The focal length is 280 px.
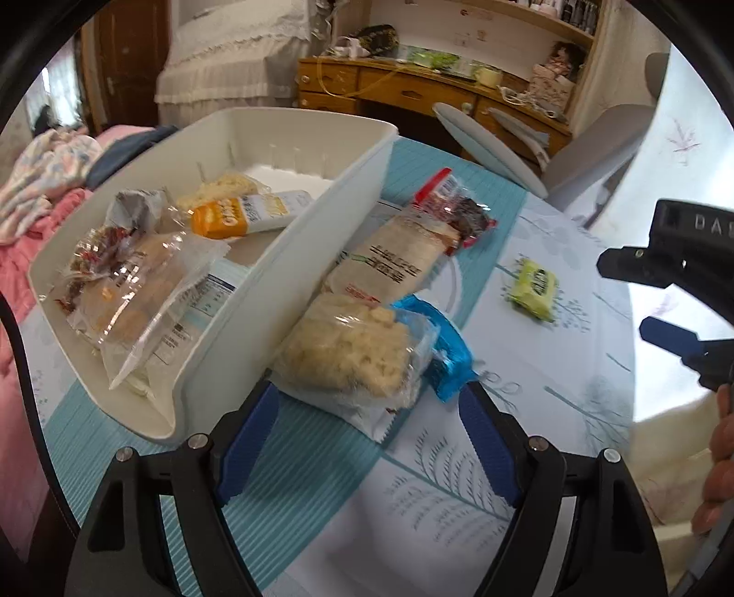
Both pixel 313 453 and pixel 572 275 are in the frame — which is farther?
pixel 572 275

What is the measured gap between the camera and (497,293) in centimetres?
23.0

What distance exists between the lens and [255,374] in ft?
0.499

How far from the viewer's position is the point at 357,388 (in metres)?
0.142

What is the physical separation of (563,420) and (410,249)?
0.189 metres

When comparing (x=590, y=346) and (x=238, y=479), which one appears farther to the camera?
(x=590, y=346)

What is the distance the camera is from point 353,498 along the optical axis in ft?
0.441

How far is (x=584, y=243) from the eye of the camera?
0.304 m

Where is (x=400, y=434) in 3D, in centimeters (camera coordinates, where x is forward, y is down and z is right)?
(15.9, 7.4, 2.1)

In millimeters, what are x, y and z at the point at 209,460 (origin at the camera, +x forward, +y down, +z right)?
(65, 43, -46)

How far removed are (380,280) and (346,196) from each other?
0.216 ft

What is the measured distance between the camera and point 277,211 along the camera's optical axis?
23.2cm

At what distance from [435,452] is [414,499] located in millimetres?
32

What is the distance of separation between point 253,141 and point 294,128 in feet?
0.236

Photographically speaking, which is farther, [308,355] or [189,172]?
[189,172]

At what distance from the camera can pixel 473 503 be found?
0.442 feet

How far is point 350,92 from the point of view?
92.7 cm

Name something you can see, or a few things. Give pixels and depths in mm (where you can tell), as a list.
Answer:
- wooden desk (413,90): 807 mm
- small yellow-green pack (535,285): 219 mm
- red-edged pack (459,211): 249 mm
- orange-and-white bar (248,214): 219 mm
- blue wrapper (452,354): 162 mm
- white bin (367,152)
